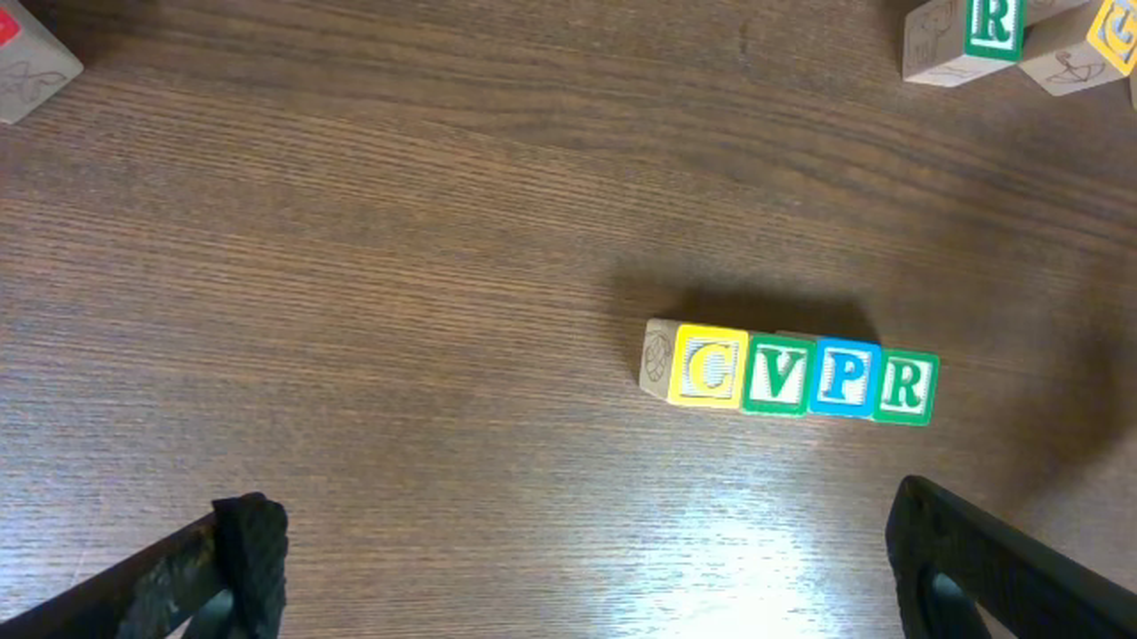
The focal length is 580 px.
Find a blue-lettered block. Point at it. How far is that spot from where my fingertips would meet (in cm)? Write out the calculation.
Where the fingertips would meet: at (564, 524), depth ≈ 9.5 cm
Blue-lettered block: at (846, 371), depth ≈ 22.7 cm
Forward = object depth - fingertip depth = 22.7 - 9.5 = 13.2 cm
Right of the fingertips ≈ 11.0 cm
Down from the fingertips ≈ -1.3 cm
Total distance = sqrt(forward^2 + right^2 + down^2) = sqrt(13.2^2 + 11.0^2 + (-1.3)^2) = 17.2 cm
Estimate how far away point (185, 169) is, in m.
0.195
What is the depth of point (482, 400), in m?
0.224
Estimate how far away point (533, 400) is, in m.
0.229
